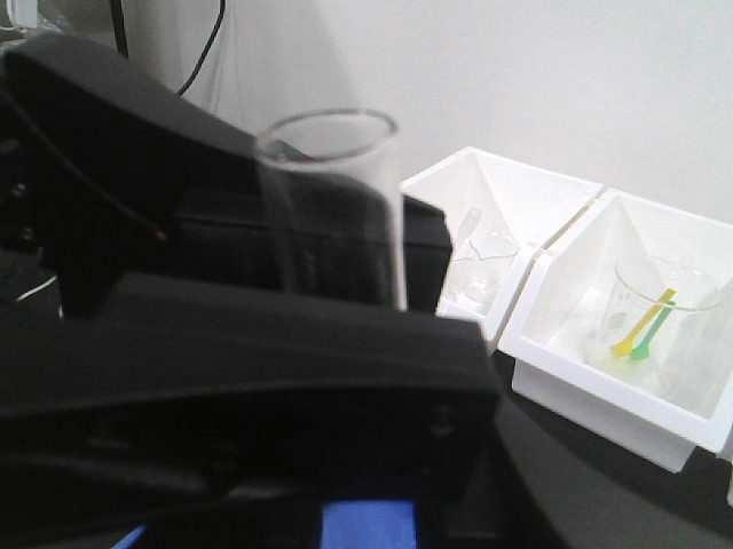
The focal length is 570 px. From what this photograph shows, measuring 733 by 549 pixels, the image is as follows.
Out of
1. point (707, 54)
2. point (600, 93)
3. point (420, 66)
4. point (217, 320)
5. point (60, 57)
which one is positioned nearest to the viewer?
point (217, 320)

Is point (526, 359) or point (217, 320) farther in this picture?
point (526, 359)

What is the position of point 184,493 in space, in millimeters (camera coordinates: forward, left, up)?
(66, 21, -28)

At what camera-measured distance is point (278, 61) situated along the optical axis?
860 millimetres

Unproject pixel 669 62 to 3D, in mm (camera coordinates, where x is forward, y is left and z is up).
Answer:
(552, -292, 190)

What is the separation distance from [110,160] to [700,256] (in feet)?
1.840

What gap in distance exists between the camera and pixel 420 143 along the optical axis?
2.485ft

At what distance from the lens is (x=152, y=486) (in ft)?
0.214

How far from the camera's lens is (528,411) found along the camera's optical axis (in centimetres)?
46.6

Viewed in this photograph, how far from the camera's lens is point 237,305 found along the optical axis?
0.068m

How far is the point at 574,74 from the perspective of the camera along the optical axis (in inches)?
23.97

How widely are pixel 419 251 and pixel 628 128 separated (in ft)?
1.861

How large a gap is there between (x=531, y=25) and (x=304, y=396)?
64.3cm

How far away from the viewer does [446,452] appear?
73 millimetres

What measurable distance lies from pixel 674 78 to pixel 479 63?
209 millimetres

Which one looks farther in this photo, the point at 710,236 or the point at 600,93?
the point at 600,93

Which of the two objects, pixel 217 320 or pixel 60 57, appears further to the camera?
pixel 60 57

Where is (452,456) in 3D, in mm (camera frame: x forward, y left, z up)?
(74, -11, -26)

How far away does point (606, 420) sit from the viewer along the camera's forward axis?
414 millimetres

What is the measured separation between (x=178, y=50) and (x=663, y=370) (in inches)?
35.27

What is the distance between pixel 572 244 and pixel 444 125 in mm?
301

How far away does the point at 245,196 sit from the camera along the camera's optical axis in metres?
0.111

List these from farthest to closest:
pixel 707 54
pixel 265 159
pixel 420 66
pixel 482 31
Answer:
pixel 420 66 > pixel 482 31 > pixel 707 54 > pixel 265 159
